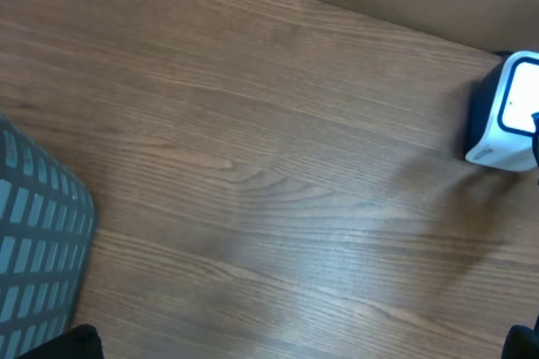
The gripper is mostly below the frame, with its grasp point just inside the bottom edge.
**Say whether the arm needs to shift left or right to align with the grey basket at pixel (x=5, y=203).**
That's left.

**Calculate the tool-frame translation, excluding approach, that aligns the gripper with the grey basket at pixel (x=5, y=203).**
It's 19 centimetres to the left and 3 centimetres down.

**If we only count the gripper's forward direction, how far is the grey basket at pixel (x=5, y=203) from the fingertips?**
16 centimetres.

